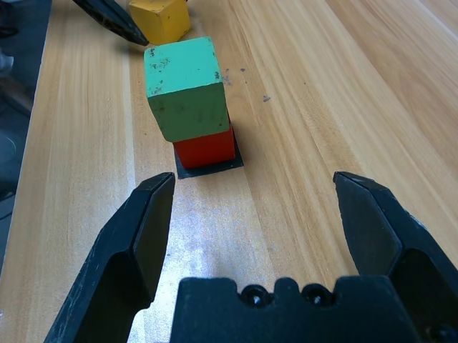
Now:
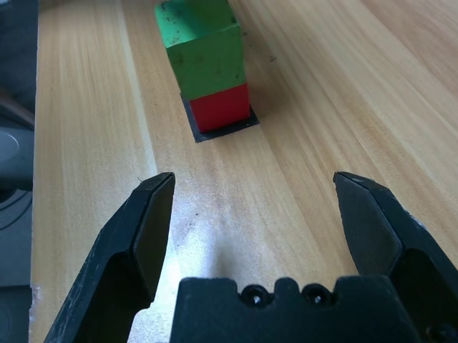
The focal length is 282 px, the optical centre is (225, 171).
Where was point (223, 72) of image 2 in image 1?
[206, 119]
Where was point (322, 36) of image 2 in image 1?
[318, 80]
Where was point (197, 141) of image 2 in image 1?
[179, 177]
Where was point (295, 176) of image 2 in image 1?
[272, 226]
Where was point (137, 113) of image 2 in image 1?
[125, 141]
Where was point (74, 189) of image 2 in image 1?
[53, 213]
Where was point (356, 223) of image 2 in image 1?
on the gripper
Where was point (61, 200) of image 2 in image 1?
[39, 223]
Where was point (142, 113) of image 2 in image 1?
[130, 142]
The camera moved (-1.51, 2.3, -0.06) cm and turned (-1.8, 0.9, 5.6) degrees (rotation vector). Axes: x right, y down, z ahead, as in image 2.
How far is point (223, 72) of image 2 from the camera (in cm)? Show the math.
In image 1: (206, 119)
Lens distortion: small
Without the rotation = (206, 119) rotated by (1.8, -0.9, -5.6) degrees = (196, 112)
Disparity in y = 112 - 72 = 40 px
Pixels from centre = 112 - 171 = -59 px
Depth = (focal length * move down - pixels from centre * move ahead) / disparity = (282 * 2.3 - (-59) * (-0.06)) / 40 = (648.6 - 3.54) / 40 = 645.06 / 40 = 16.1 cm
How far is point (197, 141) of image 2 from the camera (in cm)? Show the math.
In image 1: (179, 177)
Lens distortion: small
Without the rotation = (179, 177) rotated by (1.8, -0.9, -5.6) degrees = (175, 173)
Disparity in y = 173 - 141 = 32 px
Pixels from centre = 173 - 171 = 2 px
Depth = (focal length * move down - pixels from centre * move ahead) / disparity = (282 * 2.3 - 2 * (-0.06)) / 32 = (648.6 - (-0.12)) / 32 = 648.72 / 32 = 20.3 cm
